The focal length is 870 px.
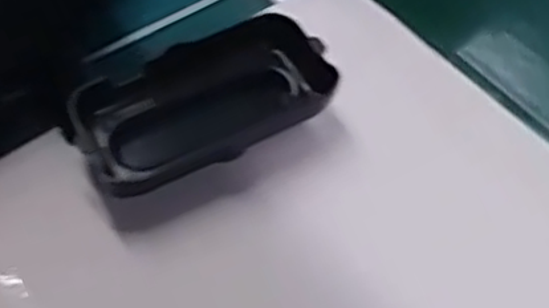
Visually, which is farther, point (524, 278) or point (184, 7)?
point (184, 7)

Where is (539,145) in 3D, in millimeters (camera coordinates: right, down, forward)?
(115, -3, 388)

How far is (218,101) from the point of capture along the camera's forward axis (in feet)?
1.259

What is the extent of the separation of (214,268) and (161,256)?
2.3 cm

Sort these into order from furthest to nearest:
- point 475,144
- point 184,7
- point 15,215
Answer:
point 184,7, point 475,144, point 15,215

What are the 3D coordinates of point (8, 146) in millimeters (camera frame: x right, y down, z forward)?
(-115, -3, 369)

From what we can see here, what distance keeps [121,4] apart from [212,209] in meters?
0.126

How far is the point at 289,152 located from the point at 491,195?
0.290 ft

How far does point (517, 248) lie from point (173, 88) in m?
0.161

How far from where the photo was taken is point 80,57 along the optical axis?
0.399 m

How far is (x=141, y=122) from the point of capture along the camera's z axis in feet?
1.233

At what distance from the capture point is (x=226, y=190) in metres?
0.365

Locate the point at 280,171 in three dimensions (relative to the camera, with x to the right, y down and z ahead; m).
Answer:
(0.002, 0.008, 0.371)

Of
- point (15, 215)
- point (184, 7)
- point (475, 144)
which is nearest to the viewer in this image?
point (15, 215)

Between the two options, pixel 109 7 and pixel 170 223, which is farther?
pixel 109 7

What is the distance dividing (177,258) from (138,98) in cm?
7.2

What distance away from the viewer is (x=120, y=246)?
353 millimetres

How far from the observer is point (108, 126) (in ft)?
1.215

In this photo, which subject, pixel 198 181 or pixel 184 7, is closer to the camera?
pixel 198 181

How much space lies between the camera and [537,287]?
0.357 meters

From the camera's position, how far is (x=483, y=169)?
0.382m

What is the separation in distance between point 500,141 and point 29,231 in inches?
8.09

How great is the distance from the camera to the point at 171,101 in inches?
14.92
